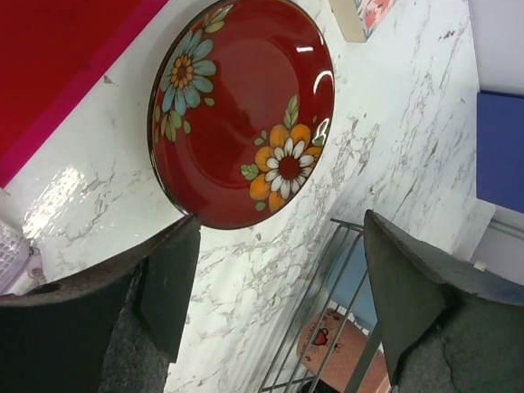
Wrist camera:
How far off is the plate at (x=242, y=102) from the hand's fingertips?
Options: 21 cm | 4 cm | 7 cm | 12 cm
12 cm
